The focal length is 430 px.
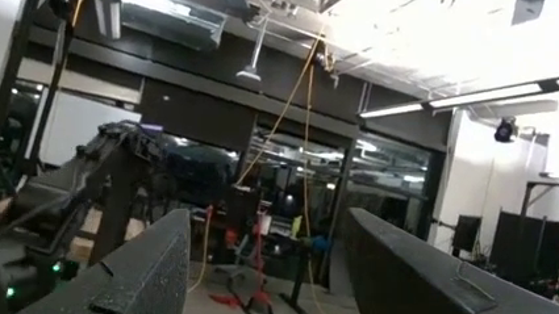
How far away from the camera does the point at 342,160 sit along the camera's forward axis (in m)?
5.031

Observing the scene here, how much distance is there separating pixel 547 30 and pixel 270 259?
125.66 inches

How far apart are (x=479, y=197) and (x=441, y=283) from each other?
209.35 inches

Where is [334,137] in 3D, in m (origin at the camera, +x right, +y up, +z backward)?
(0.620, 0.227, -5.027)

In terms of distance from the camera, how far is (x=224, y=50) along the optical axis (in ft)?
15.502

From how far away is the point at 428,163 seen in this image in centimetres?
531.1

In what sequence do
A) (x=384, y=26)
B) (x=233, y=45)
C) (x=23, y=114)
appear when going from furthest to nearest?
1. (x=233, y=45)
2. (x=384, y=26)
3. (x=23, y=114)

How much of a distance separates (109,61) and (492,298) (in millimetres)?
4764

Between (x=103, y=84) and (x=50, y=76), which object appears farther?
(x=103, y=84)

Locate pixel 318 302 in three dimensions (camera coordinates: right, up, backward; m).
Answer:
(0.448, -1.709, -5.061)

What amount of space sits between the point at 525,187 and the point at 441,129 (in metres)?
1.076

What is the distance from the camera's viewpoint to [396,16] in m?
3.679

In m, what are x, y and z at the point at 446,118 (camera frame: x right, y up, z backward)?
(1.978, 0.456, -5.334)

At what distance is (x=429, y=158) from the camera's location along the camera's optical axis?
532.6cm

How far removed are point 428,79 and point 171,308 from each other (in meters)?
4.653

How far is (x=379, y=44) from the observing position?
412.9 cm

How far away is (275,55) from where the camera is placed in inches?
193.06

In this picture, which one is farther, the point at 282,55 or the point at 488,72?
the point at 282,55

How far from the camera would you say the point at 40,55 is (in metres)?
3.637

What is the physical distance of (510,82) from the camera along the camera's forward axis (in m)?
3.901

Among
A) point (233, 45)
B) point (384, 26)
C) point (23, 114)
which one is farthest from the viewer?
point (233, 45)

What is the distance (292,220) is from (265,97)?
140.3 cm
